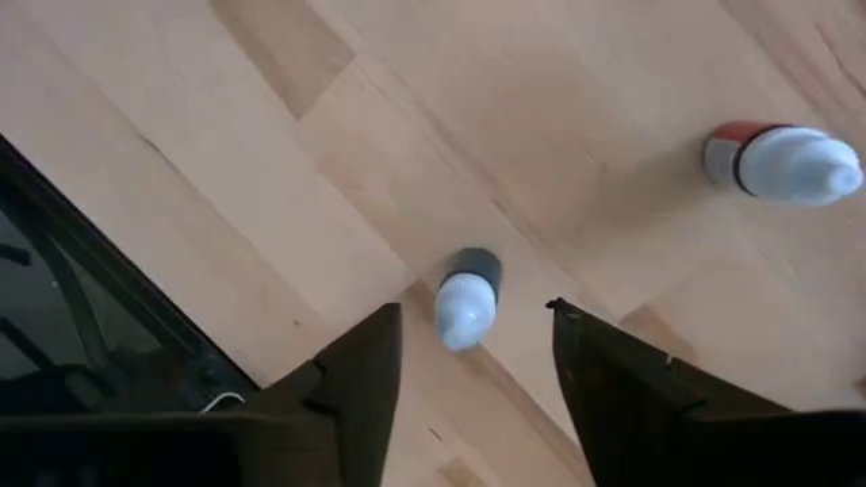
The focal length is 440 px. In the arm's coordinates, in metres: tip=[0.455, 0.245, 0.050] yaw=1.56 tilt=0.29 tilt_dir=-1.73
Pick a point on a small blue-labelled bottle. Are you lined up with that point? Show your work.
Small blue-labelled bottle: at (467, 296)
Spot straight below the gripper: (498, 283)
Gap right in the image: about -0.007 m
Gap up in the image: about -0.001 m
Image right, in the arm's axes = (cos(yaw), sin(yaw)) = (cos(1.56), sin(1.56)) = (0.011, 1.000)
Image up, in the arm's axes = (-sin(yaw), cos(yaw)) = (-1.000, 0.011)
Move = gap right * image right + gap up * image up = -0.007 * (0.011, 1.000) + (-0.001) * (-1.000, 0.011) = (0.001, -0.007) m
Goal = tip + move = (0.455, 0.245) + (0.001, -0.007) = (0.456, 0.238) m
Length of the move = sqrt(0.001^2 + (-0.007)^2) = 0.007 m
Lined up (within 0.02 m)? 0.007 < 0.02, so yes
